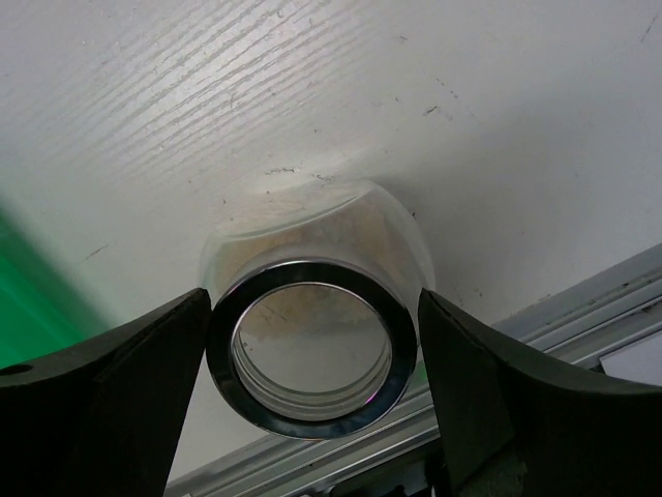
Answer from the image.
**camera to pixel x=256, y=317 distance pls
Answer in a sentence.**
Pixel x=256, y=317 is at a depth of 23.9 centimeters.

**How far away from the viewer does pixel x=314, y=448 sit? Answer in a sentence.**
Relative to the camera, pixel x=314, y=448 sits at a depth of 26.8 centimeters.

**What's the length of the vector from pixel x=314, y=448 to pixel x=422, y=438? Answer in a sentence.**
distance from pixel x=314, y=448 to pixel x=422, y=438 is roughly 7.1 centimeters

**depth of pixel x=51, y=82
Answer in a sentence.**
Relative to the camera, pixel x=51, y=82 sits at a depth of 20.0 centimeters.

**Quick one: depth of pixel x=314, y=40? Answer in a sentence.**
Pixel x=314, y=40 sits 19.6 centimeters from the camera.

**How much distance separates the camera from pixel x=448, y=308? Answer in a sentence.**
The estimated depth of pixel x=448, y=308 from the camera is 12.3 centimeters.

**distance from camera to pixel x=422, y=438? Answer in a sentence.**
In this image, the depth of pixel x=422, y=438 is roughly 26.5 centimeters.

